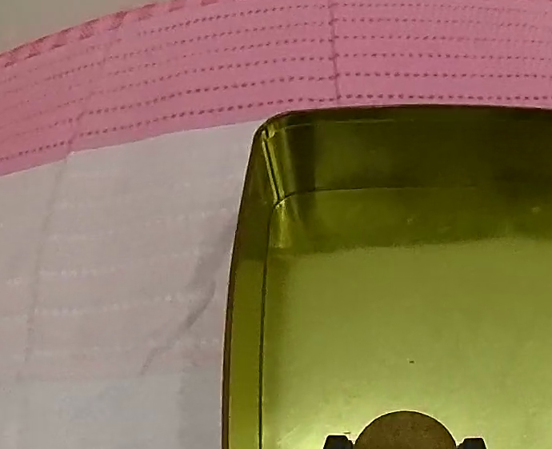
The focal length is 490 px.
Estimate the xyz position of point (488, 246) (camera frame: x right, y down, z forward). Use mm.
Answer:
(89, 7, 194)

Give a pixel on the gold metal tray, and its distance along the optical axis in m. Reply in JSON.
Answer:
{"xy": [481, 166], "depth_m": 0.200}

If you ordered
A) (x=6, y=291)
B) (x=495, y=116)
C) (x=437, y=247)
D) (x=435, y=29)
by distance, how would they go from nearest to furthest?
(x=495, y=116)
(x=437, y=247)
(x=6, y=291)
(x=435, y=29)

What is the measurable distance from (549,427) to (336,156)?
0.135 m

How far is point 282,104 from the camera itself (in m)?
0.265

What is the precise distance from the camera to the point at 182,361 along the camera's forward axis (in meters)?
0.187

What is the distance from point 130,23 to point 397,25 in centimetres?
19.7

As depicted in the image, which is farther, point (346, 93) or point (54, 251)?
point (346, 93)

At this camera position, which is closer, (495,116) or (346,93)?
(495,116)

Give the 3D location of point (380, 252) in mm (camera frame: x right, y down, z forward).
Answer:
(43, 11, 200)

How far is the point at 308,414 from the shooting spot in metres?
0.166

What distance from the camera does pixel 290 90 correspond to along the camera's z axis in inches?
10.65

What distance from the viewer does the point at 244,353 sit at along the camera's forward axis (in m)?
0.152

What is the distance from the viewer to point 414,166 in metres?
0.205

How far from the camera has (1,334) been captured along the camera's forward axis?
0.212m

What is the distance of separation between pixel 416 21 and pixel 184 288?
8.85 inches

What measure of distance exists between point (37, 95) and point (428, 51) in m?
0.270

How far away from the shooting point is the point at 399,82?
264 mm

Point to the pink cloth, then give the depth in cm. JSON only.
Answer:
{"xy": [401, 46], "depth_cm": 28.4}
